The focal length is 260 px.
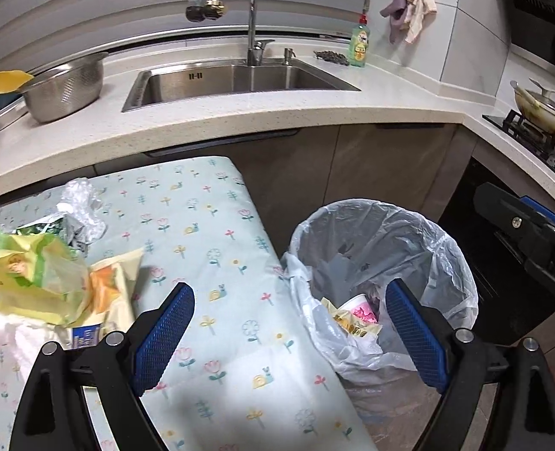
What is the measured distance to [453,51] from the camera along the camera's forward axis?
615 millimetres

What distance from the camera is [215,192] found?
0.371m

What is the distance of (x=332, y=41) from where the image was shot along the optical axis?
0.934 m

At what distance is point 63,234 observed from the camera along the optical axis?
9.32 inches

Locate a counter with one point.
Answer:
(243, 118)

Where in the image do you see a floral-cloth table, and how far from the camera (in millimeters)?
(218,255), 293 millimeters

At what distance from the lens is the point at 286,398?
0.614ft

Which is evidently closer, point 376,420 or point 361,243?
point 376,420

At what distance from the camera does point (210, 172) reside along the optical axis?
40.6 cm

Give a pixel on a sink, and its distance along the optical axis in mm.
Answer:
[235,80], 809 mm

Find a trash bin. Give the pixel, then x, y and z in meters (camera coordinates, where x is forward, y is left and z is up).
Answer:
(385, 230), at (0.390, -0.169, -0.009)

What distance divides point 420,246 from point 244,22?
96.9 cm

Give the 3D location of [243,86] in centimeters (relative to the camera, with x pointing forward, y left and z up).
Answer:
(82.3, 12.1, 48.2)

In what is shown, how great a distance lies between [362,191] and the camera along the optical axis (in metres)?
0.731

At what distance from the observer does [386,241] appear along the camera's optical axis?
40.5 cm

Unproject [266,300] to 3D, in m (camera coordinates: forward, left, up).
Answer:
(0.254, 0.011, -0.075)

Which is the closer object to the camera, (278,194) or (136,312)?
(136,312)

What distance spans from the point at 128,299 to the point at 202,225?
147 mm

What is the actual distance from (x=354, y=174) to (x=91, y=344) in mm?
661

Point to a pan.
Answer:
(544, 110)

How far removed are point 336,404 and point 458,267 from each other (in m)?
0.248

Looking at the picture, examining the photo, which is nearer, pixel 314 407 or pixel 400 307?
pixel 400 307
